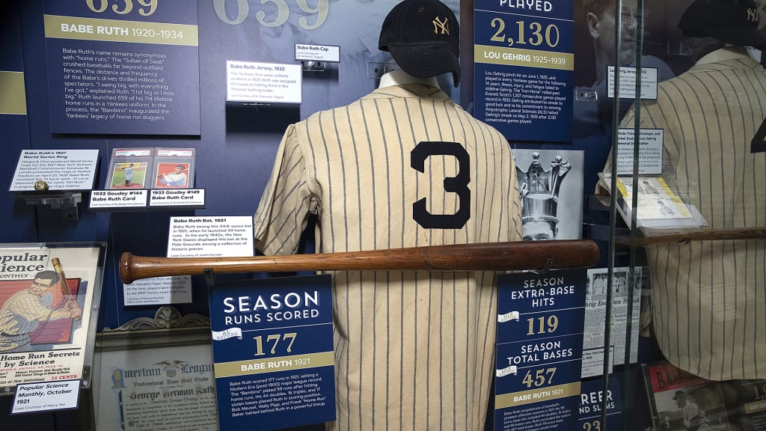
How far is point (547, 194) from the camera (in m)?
1.587
